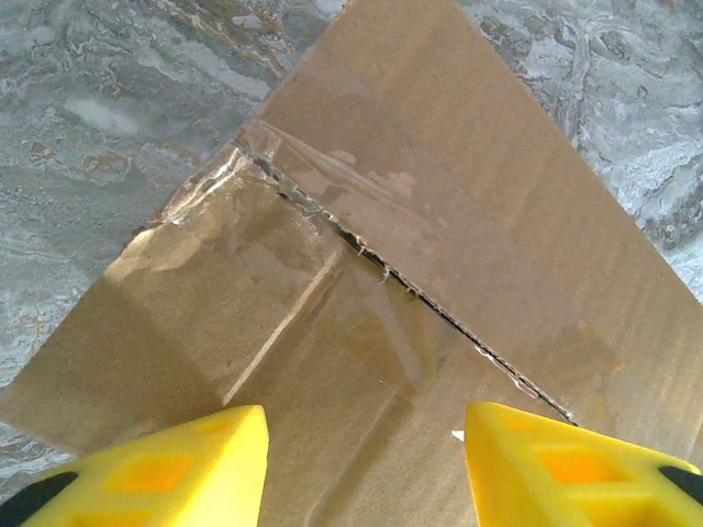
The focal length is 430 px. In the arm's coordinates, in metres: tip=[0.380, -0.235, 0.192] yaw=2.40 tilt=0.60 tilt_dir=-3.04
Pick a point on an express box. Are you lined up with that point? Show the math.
Express box: pixel (462, 198)
Where the gripper would land if it went straight down: (357, 421)
Offset right in the picture ≈ 0.025 m
Offset up in the picture ≈ 0.050 m
Picture right, in the arm's axes = (cos(yaw), sin(yaw)) = (cos(2.40), sin(2.40)) = (-0.737, 0.675)
Picture up, in the arm's axes = (-sin(yaw), cos(yaw)) = (-0.675, -0.737)
Move = offset right × picture right + offset up × picture up = 0.025 × (-0.737, 0.675) + 0.050 × (-0.675, -0.737) = (-0.052, -0.020) m
Goal = tip + move = (0.380, -0.235) + (-0.052, -0.020) = (0.328, -0.255) m
Length of the move = √((-0.052)² + (-0.020)²) = 0.056 m
Lined up (within 0.02 m)? 0.056 ≥ 0.02, so no
